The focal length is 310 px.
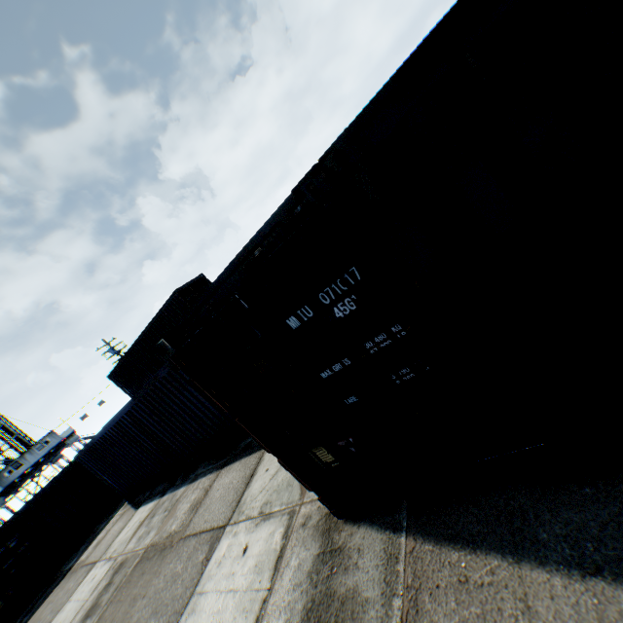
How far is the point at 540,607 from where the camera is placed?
1.99 m

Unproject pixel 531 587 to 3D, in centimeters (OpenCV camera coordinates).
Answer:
(148, 186, 210)

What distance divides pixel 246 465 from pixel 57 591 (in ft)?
33.3

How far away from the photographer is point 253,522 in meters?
5.18

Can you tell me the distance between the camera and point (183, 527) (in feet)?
23.4

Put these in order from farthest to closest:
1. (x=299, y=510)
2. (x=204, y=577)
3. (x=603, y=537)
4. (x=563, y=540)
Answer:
(x=204, y=577) > (x=299, y=510) > (x=563, y=540) > (x=603, y=537)

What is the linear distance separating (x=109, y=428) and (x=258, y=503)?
8.39 metres

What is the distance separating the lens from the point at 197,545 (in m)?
5.98

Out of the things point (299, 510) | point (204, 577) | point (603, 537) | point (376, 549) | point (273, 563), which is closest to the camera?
point (603, 537)

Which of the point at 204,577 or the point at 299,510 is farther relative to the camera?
the point at 204,577

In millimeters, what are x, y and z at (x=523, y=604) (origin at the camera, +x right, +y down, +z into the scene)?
(1402, 1943, 2062)

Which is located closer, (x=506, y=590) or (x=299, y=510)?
(x=506, y=590)

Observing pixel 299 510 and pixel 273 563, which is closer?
pixel 273 563

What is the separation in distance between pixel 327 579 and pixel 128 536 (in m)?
9.53

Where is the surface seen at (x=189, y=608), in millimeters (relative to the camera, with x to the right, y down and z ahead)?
(-1822, 4434, 4645)

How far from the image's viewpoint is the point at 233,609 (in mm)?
3969

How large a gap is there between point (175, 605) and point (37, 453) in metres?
47.6

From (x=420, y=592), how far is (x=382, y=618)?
1.34 ft

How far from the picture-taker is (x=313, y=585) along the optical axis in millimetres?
3367

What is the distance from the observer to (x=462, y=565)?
8.18ft

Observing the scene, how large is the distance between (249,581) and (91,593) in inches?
296

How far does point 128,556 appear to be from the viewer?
27.2 feet

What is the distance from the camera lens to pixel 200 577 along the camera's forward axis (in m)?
5.07
